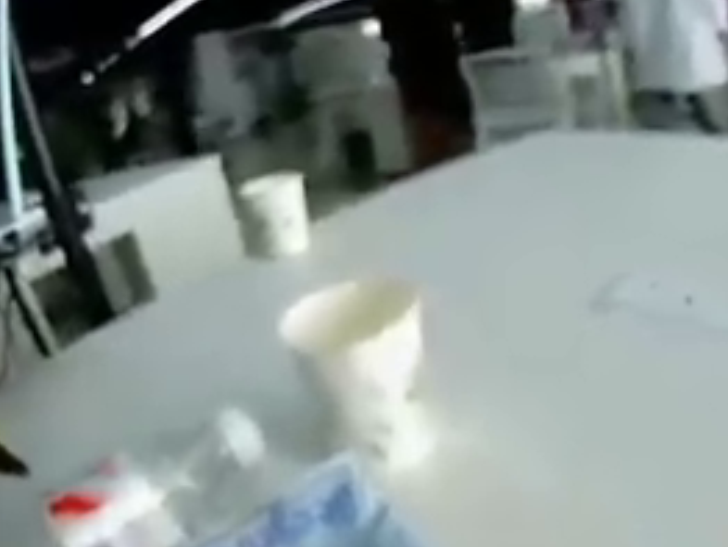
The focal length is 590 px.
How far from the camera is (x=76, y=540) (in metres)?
0.21

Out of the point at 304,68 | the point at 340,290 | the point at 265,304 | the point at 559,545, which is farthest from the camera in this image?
the point at 304,68

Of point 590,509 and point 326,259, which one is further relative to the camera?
point 326,259

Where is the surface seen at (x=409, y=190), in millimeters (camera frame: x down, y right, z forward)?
(-118, 63, 823)

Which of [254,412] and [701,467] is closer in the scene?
[701,467]

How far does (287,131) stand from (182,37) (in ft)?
3.88

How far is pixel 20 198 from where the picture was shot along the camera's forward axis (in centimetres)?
48.5

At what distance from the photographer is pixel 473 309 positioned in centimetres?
42.5

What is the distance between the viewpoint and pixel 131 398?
428mm

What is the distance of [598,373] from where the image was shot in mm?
311

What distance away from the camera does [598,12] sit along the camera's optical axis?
3.00 m

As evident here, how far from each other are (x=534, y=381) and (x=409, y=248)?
28.4 cm

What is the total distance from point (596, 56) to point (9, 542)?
3595mm

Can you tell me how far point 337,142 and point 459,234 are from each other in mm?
4266

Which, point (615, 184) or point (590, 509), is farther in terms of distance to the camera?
point (615, 184)

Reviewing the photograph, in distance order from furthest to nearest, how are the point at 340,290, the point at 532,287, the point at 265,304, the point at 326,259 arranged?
the point at 326,259
the point at 265,304
the point at 532,287
the point at 340,290

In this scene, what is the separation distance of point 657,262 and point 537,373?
0.600 feet

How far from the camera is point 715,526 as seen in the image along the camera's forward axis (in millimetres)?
190

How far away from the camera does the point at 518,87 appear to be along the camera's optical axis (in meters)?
2.59

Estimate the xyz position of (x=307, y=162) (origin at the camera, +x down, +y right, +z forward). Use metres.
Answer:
(-0.905, -0.464, 4.701)

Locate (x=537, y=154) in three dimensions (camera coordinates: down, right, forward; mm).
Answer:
(-192, 266, 880)

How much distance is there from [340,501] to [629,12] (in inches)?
84.46

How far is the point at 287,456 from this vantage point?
0.31 m
